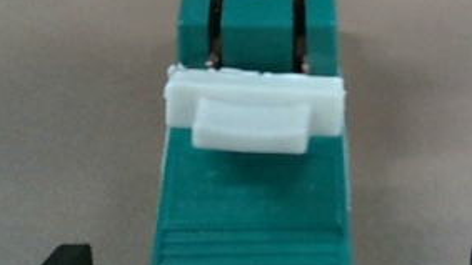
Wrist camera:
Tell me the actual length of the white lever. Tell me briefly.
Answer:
Looks like 37 millimeters.
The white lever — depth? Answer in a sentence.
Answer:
Its depth is about 136 millimeters.
